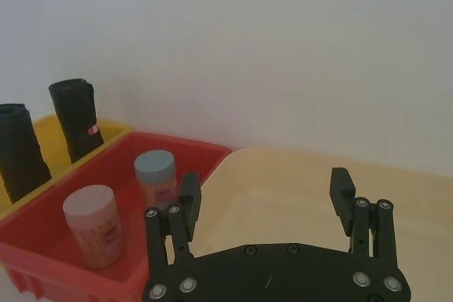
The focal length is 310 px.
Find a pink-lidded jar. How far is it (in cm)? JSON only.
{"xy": [90, 208], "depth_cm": 31.5}
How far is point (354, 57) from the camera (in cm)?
36.3
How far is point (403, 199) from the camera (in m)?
0.399
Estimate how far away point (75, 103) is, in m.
0.415
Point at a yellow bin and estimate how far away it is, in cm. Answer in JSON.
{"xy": [51, 141], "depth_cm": 51.0}
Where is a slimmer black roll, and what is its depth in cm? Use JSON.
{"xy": [72, 94], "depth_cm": 40.9}
